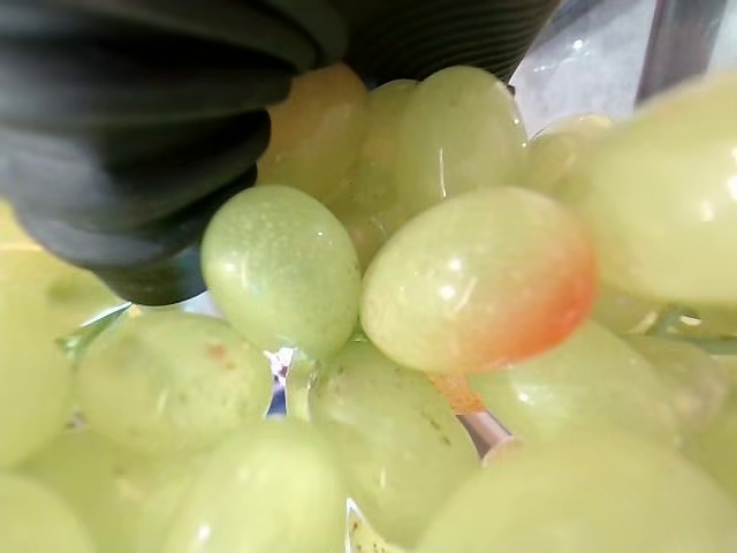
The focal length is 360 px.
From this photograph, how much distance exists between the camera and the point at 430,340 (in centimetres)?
5.9

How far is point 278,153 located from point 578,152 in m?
0.06

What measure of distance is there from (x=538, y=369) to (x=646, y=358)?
0.02m

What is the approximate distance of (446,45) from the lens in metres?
0.08

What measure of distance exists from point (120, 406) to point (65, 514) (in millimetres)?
18

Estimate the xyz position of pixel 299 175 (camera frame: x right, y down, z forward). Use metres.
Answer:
(-0.011, -0.026, 0.078)

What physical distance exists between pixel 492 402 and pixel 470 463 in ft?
0.04

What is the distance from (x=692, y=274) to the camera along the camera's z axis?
2.16 inches

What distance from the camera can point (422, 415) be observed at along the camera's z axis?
0.210 ft

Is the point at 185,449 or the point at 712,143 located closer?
the point at 712,143

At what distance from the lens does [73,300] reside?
7.4 centimetres

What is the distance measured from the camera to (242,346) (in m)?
0.07

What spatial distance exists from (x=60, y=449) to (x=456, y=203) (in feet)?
0.27

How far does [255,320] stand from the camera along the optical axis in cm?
6.2

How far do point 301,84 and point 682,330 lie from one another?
0.09 meters

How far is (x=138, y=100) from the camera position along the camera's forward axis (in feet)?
0.14

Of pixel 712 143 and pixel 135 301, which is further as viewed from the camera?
pixel 135 301

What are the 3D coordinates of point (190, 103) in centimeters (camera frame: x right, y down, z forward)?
(-2.2, -2.6, 4.8)

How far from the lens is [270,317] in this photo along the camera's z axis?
2.42 inches

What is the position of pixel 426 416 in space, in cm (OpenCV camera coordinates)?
(1.3, 2.1, 6.4)
